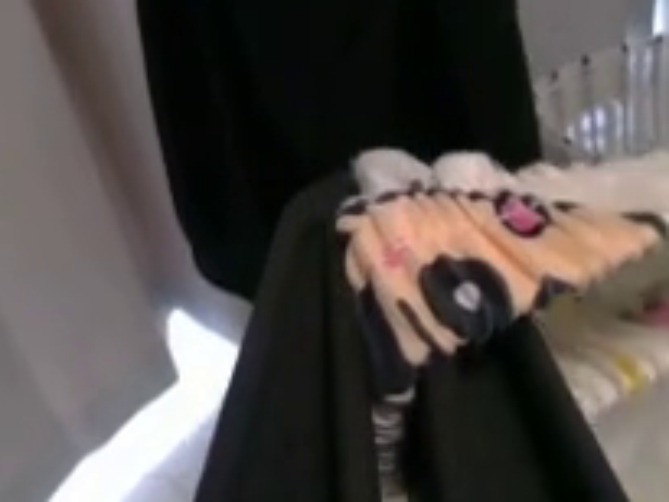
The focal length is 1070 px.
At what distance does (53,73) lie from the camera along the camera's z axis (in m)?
1.094

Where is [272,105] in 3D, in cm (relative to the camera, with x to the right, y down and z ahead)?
(-4.2, -9.7, 70.0)

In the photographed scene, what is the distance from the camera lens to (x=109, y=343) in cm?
132.7

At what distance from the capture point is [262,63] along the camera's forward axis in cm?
68.7

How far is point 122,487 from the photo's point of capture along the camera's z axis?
1.237 metres

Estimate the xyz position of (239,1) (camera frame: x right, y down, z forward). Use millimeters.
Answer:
(-61, -158, 666)

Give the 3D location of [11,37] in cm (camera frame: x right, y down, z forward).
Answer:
(-32.5, -21.5, 103.9)

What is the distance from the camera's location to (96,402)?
51.91 inches

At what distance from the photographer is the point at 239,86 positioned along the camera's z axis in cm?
71.1

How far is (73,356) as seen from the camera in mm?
1289

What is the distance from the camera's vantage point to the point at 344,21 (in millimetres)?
680

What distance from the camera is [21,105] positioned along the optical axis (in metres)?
1.084
